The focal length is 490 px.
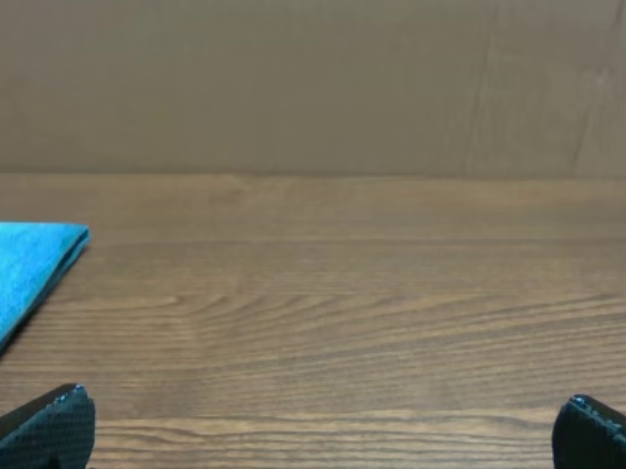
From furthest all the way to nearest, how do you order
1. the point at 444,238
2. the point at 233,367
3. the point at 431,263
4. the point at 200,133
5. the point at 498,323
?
the point at 200,133 → the point at 444,238 → the point at 431,263 → the point at 498,323 → the point at 233,367

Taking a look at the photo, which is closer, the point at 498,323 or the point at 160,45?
the point at 498,323

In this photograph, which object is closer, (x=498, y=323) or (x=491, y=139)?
(x=498, y=323)

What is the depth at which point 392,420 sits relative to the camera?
29.4 centimetres

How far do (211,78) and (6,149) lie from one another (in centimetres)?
27.1

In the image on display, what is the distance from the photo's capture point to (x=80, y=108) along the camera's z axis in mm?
579

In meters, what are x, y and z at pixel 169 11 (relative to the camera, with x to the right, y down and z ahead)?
(-0.152, -0.237, 0.524)

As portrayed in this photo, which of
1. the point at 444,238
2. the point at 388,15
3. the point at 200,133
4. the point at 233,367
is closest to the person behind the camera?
the point at 233,367

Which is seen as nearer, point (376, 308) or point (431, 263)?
point (376, 308)

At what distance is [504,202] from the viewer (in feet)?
1.840

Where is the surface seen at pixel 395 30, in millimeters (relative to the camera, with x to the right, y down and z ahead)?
(91, -225, 537)

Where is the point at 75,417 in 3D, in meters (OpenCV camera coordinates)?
(-0.044, 0.034, 0.090)

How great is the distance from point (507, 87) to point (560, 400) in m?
0.392

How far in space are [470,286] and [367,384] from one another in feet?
0.489

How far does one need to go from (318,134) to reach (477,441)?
409 millimetres

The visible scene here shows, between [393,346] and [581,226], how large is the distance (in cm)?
29.8

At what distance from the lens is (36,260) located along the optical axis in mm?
386

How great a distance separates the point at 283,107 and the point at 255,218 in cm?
15.0

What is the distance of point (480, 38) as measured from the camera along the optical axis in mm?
542

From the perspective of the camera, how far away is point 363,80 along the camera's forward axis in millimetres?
565

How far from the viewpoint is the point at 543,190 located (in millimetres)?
593

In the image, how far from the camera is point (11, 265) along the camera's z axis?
1.225 ft

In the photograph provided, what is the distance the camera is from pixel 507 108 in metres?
0.585
